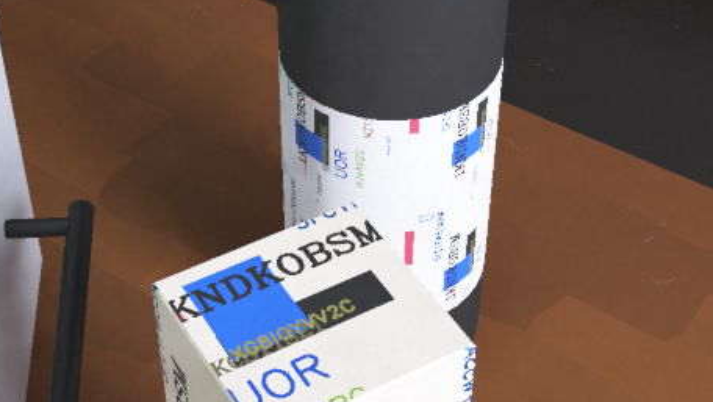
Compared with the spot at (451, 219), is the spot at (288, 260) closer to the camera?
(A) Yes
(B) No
A
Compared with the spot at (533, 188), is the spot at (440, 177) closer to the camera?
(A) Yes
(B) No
A
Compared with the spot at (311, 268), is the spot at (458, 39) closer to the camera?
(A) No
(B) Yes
A
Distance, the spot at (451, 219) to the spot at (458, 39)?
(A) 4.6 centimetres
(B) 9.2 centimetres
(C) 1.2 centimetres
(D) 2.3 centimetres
B
